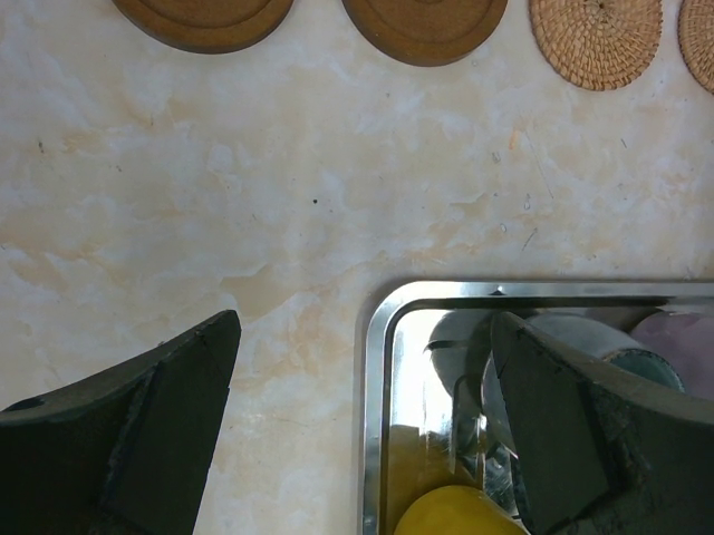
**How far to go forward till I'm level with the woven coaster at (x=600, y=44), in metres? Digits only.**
0.230

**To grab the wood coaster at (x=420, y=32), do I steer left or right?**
right

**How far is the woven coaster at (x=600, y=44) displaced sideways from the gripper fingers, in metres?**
0.161 to the right

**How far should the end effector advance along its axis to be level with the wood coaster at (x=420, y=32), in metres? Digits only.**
0.196

